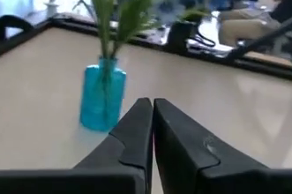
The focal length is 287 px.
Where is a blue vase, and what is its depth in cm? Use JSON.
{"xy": [102, 95], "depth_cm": 42.0}
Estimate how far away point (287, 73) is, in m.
0.755
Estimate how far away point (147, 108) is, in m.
0.095
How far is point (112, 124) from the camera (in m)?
0.443
